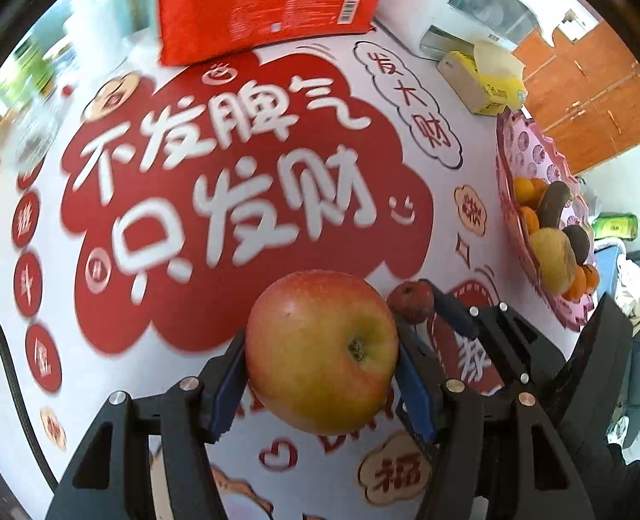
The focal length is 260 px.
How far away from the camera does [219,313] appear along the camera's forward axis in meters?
0.164

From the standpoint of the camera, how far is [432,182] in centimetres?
23.4

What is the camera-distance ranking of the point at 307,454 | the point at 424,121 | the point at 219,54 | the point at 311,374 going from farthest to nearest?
the point at 424,121, the point at 219,54, the point at 307,454, the point at 311,374

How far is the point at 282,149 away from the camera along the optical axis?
0.657 ft

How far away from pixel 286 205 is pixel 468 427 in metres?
0.176

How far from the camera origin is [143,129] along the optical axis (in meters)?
0.173

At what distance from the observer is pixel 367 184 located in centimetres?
21.3

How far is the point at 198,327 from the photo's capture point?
15.8 cm

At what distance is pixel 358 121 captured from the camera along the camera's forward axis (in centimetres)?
22.7

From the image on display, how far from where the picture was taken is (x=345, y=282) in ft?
0.301

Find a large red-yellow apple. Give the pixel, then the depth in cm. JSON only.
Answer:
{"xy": [322, 351], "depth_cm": 7.5}

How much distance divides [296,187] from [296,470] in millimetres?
220

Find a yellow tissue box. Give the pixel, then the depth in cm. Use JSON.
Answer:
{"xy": [482, 86], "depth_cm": 24.7}

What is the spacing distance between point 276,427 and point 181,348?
3.40 inches

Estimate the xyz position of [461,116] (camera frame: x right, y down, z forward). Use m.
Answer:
(0.193, -0.198, 0.280)

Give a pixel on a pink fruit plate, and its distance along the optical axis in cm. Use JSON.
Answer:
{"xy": [511, 158], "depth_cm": 25.3}

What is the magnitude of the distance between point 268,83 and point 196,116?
7.9 cm

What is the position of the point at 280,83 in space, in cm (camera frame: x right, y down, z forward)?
(-3.9, -17.6, 21.6)

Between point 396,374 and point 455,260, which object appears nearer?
point 396,374

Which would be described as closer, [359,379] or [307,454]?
[359,379]
